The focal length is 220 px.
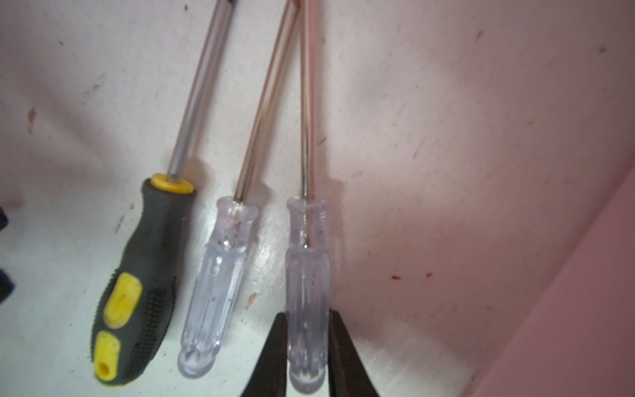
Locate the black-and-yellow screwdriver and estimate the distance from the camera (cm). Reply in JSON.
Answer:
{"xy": [137, 285], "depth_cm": 8.3}

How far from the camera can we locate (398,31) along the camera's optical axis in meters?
0.073

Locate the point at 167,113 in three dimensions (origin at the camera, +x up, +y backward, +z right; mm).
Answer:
(31, -88, -55)

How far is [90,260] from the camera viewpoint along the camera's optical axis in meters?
0.106

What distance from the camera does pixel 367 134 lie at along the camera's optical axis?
80mm

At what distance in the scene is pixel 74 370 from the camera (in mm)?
123

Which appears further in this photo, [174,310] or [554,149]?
[174,310]

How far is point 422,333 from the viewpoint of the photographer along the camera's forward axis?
0.092m

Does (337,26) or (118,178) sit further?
(118,178)

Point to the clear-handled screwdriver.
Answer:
(308,268)

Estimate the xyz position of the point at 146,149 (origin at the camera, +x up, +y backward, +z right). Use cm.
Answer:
(1.9, -9.2, -6.6)

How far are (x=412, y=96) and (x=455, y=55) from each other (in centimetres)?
1.7

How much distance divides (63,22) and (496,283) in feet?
0.632

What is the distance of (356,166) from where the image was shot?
0.272 ft

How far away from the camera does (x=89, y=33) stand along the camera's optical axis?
86 millimetres

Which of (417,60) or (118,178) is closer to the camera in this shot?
(417,60)

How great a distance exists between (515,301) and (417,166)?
0.062m

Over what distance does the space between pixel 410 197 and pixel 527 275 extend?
0.051 metres

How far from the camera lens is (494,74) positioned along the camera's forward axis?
0.237 feet
